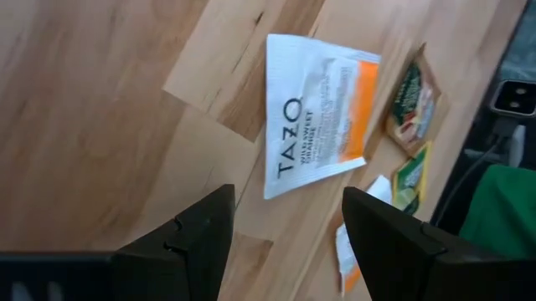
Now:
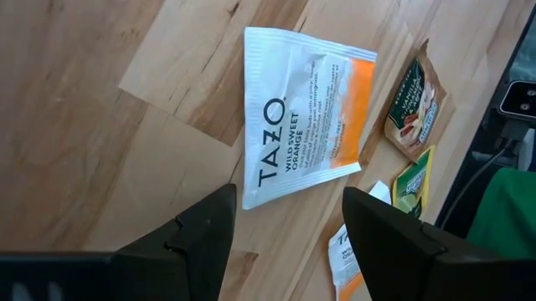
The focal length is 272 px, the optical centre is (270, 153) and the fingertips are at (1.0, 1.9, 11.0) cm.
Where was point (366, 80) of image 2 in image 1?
[371, 81]
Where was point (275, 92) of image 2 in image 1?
[294, 92]
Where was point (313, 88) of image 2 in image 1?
[325, 88]
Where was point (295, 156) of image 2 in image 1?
[308, 151]
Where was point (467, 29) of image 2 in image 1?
[460, 32]
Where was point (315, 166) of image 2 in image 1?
[325, 160]
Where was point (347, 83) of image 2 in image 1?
[355, 83]
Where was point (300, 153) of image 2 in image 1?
[313, 148]
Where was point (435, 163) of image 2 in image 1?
[431, 159]
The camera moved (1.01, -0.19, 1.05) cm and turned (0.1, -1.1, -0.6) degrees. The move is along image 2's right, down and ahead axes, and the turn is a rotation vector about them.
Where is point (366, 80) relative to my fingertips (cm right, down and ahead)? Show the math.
In image 1: (371, 81)
Lens distortion: small
Without the rotation = (371, 81) rotated by (-0.1, 1.1, 0.6) degrees = (378, 82)
Shift in x = 378 − 366 = 12 px
Pixels from centre = 378 − 270 = 108 px
Depth = (focal length × move right − pixels from centre × move ahead) ÷ shift = (272 × 1.01 − 108 × 1.05) ÷ 12 = (274.72 − 113.4) ÷ 12 = 161.32 ÷ 12 = 13.4 cm
Right of the camera = (x − centre x) × depth ÷ focal length = (366 − 270) × 13.4 ÷ 272 = 4.7 cm
Down from the camera = (y − centre y) × depth ÷ focal length = (80 − 153) × 13.4 ÷ 272 = -3.6 cm
From the fingertips = (right, down, depth) − fingertips = (4.7, -3.6, 13.4) − (1.0, 1.9, 11.0) = (3.7, -5.5, 2.4) cm
Between the fingers? no
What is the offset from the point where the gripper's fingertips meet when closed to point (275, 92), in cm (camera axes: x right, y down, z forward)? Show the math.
In image 1: (294, 92)
Lens distortion: small
Without the rotation = (294, 92) rotated by (-0.1, 1.1, 0.6) degrees = (300, 93)
Shift in x = 300 − 275 = 25 px
Pixels from centre = 300 − 270 = 30 px
Depth = (focal length × move right − pixels from centre × move ahead) ÷ shift = (272 × 1.01 − 30 × 1.05) ÷ 25 = (274.72 − 31.5) ÷ 25 = 243.22 ÷ 25 = 9.7 cm
Right of the camera = (x − centre x) × depth ÷ focal length = (275 − 270) × 9.7 ÷ 272 = 0.2 cm
Down from the camera = (y − centre y) × depth ÷ focal length = (92 − 153) × 9.7 ÷ 272 = -2.2 cm
From the fingertips = (right, down, depth) − fingertips = (0.2, -2.2, 9.7) − (1.0, 1.9, 11.0) = (-0.8, -4.1, -1.3) cm
Between the fingers? no
